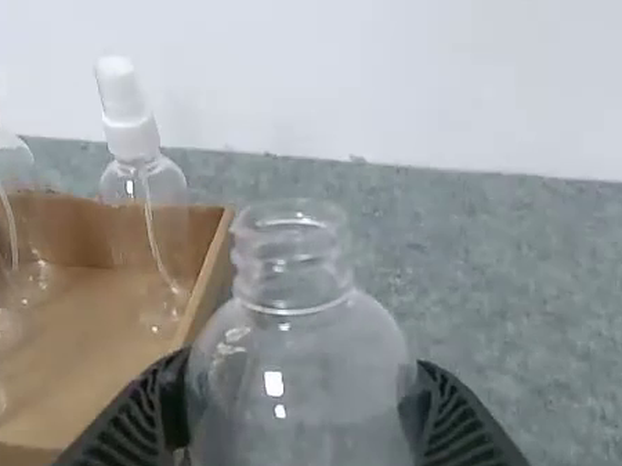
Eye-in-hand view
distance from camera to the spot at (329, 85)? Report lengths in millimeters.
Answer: Maybe 444 millimeters.
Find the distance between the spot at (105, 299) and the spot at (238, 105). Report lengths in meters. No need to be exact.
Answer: Somewhere around 0.18 meters.
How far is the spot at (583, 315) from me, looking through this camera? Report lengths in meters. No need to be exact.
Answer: The depth is 0.35 meters.
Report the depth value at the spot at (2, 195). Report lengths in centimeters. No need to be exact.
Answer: Its depth is about 34 centimeters.
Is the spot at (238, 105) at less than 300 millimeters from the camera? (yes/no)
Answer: No
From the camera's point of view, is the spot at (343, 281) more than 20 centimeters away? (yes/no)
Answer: No
